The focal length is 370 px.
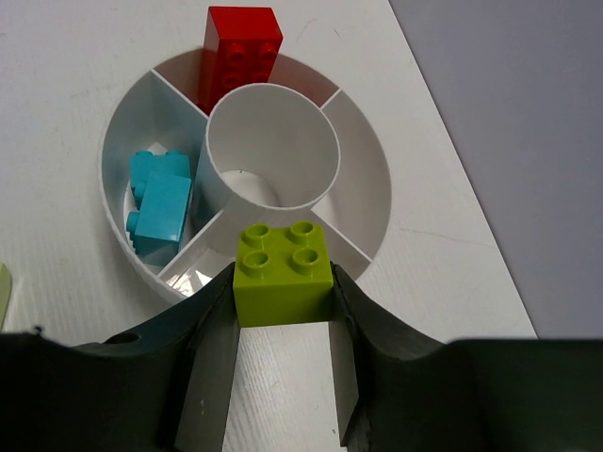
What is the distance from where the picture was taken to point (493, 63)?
30.9 cm

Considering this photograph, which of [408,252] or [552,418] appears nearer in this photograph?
[552,418]

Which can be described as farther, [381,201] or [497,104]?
[497,104]

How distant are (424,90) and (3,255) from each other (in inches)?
14.76

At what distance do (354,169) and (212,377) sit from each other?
6.32 inches

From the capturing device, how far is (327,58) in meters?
0.34

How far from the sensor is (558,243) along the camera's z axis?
0.972 ft

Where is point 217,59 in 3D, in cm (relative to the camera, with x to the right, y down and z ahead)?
(-4.0, -8.1, 17.4)

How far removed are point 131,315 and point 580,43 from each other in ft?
1.15

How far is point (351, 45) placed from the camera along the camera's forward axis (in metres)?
0.36

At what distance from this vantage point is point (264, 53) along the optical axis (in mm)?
174

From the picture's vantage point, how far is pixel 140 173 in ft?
0.61

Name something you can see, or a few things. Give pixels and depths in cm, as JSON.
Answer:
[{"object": "red brick", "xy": [243, 53], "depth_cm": 17.0}, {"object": "lime green brick", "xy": [283, 273], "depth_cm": 12.3}]

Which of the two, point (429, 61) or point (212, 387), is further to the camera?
point (429, 61)

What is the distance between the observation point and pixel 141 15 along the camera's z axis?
291 mm

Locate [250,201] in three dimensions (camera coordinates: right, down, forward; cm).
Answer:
(-2.1, -1.2, 15.0)

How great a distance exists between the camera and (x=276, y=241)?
134 millimetres

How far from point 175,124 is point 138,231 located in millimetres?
69
